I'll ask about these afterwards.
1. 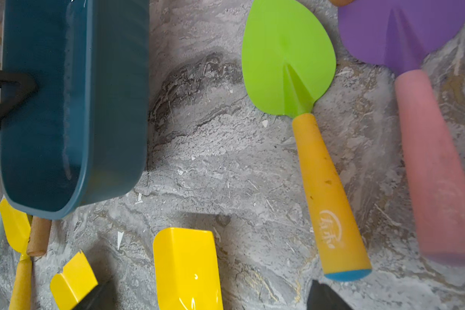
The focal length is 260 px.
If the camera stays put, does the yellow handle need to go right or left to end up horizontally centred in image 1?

Left

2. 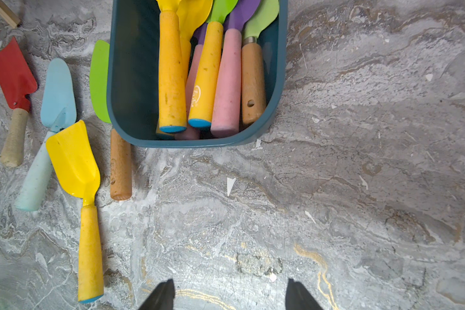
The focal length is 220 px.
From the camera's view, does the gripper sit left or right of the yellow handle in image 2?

Right

